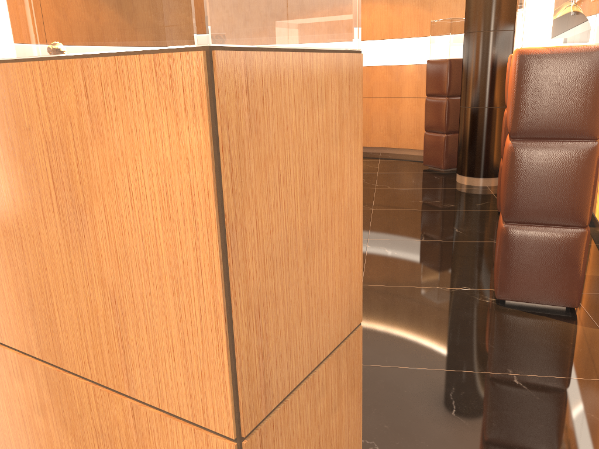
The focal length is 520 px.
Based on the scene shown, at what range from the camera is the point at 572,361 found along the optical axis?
8.41ft

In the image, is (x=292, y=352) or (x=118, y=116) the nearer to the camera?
(x=118, y=116)

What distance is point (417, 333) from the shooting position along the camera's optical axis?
2.88 meters

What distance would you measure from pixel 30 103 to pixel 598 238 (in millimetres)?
4591

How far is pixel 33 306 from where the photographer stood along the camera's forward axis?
2.95ft

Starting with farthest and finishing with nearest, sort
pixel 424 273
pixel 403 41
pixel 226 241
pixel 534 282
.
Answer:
pixel 403 41
pixel 424 273
pixel 534 282
pixel 226 241

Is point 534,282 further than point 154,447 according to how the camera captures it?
Yes

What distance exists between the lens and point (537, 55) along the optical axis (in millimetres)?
2729

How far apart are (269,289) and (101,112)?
1.07 feet

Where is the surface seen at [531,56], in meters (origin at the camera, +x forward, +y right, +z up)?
(2.74, 1.23, 0.89)

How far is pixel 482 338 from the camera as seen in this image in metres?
2.80

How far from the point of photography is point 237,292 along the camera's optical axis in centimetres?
66

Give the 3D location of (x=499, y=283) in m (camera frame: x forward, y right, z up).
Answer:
(3.14, 1.21, -0.36)

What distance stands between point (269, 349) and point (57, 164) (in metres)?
0.41

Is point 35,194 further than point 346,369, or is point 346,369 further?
point 346,369

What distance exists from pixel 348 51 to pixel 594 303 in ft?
9.75

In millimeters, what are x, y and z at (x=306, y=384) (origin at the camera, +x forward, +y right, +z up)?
(859, 12, -266)

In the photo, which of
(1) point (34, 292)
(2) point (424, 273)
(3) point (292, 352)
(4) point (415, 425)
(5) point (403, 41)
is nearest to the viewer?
(3) point (292, 352)

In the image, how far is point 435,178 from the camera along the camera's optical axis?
684 centimetres

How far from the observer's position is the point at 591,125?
273 centimetres

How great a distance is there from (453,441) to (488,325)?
3.44 feet

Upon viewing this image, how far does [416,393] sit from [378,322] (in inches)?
27.6

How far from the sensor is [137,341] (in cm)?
77
